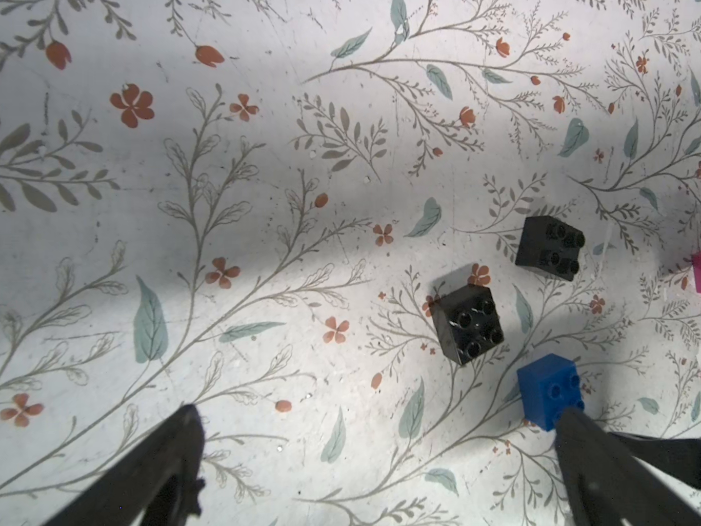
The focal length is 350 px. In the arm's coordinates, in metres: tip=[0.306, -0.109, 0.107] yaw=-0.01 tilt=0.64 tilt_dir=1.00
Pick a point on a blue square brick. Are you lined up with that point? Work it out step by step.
Blue square brick: pixel (549, 390)
Where the gripper would land if it went straight down: (326, 344)
Offset right in the picture ≈ 0.130 m
Offset up in the picture ≈ -0.034 m
Picture right, in the arm's axes = (cos(yaw), sin(yaw)) = (cos(-0.01), sin(-0.01)) = (1.000, -0.010)
Picture up, in the arm's axes = (-sin(yaw), cos(yaw)) = (0.010, 1.000)
Move = offset right × picture right + offset up × picture up = 0.130 × (1.000, -0.010) + (-0.034) × (0.010, 1.000) = (0.130, -0.035) m
Target = tip + move = (0.306, -0.109) + (0.130, -0.035) = (0.436, -0.144) m
Length of the move = √(0.130² + (-0.035)²) = 0.135 m
Lined up (within 0.02 m)? 0.135 ≥ 0.02, so no
